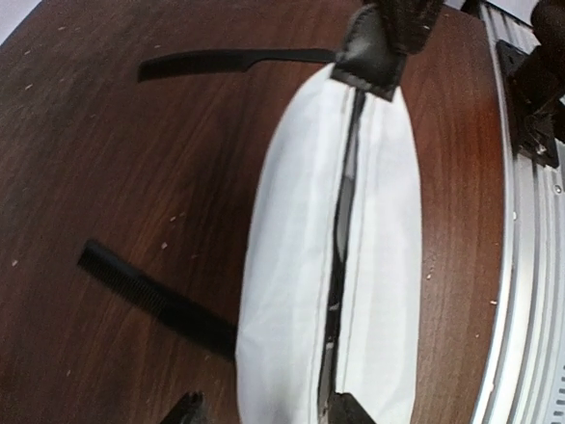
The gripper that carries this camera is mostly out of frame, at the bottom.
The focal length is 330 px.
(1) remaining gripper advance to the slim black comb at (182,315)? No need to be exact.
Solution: 12 centimetres
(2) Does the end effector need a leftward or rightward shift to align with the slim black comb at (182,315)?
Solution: left
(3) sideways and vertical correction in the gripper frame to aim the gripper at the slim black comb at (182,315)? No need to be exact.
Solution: 6 centimetres to the left; 5 centimetres down
